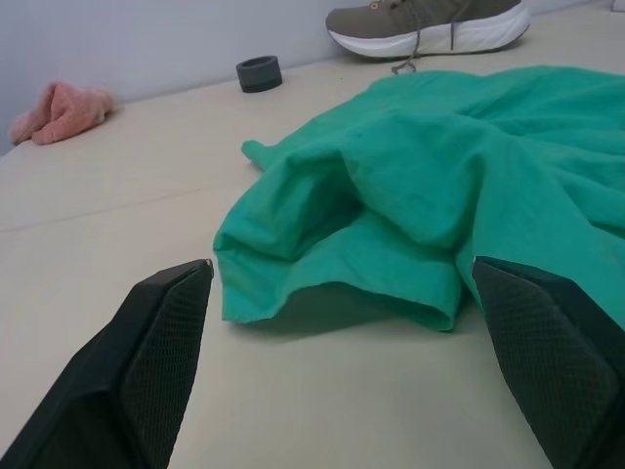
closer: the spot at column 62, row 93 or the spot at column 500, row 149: The spot at column 500, row 149.
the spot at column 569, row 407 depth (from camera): 6.5 cm.
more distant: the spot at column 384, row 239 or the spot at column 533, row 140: The spot at column 533, row 140.
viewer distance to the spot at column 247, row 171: 33.8 cm.
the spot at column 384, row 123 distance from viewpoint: 16.6 cm.
